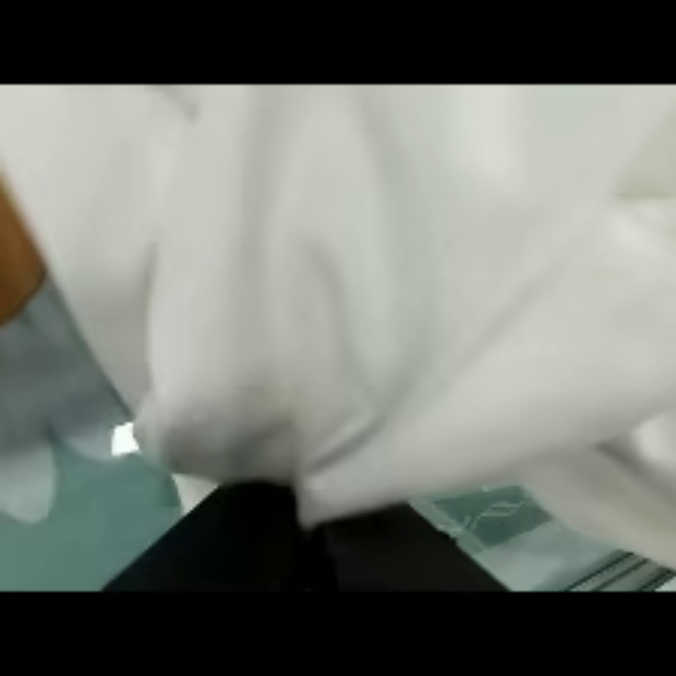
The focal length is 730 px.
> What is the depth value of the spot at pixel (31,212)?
About 13.4 centimetres
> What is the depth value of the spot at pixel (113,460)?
About 17.0 centimetres
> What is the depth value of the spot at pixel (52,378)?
About 15.2 centimetres
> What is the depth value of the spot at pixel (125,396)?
About 16.2 centimetres
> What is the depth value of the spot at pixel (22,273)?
About 13.7 centimetres
